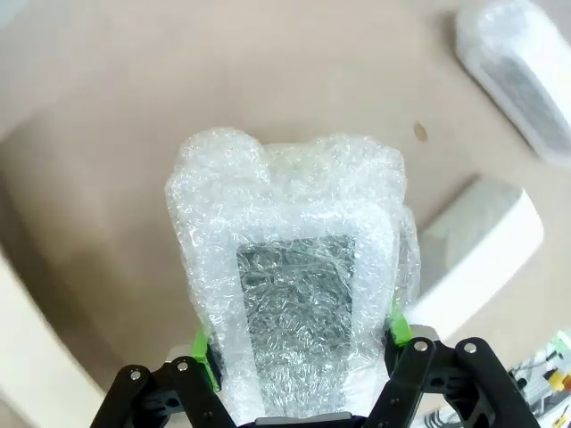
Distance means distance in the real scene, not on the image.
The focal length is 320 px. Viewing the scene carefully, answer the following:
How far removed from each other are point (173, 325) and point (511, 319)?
1.228 feet

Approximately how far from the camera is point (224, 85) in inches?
8.31

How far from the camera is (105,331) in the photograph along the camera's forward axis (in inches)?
10.51

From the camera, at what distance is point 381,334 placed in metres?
0.118

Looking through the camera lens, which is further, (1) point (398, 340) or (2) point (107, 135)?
(2) point (107, 135)

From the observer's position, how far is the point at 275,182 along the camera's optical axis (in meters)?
0.099

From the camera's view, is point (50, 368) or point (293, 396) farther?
point (50, 368)

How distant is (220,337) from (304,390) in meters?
0.046

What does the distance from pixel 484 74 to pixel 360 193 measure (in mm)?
193

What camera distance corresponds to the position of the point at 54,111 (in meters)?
0.203

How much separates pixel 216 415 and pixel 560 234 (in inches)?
15.52

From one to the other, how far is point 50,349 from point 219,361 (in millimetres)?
126

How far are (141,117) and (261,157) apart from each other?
158 millimetres

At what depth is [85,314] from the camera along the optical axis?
0.260m

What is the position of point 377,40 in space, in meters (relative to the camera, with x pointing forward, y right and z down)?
(0.208, 0.069, -0.131)

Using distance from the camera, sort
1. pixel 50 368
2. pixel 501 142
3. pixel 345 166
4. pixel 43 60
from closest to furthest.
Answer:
pixel 345 166 < pixel 50 368 < pixel 43 60 < pixel 501 142

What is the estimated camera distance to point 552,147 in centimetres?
20.4

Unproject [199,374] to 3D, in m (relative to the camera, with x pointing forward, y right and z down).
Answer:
(0.095, -0.028, 0.052)

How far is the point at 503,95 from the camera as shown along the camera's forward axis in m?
0.203

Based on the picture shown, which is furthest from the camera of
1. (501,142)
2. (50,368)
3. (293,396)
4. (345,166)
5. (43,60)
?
(501,142)

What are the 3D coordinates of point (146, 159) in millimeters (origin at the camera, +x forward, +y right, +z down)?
(223, -103, -43)

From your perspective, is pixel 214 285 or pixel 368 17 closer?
pixel 214 285

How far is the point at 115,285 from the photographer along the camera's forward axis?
253mm
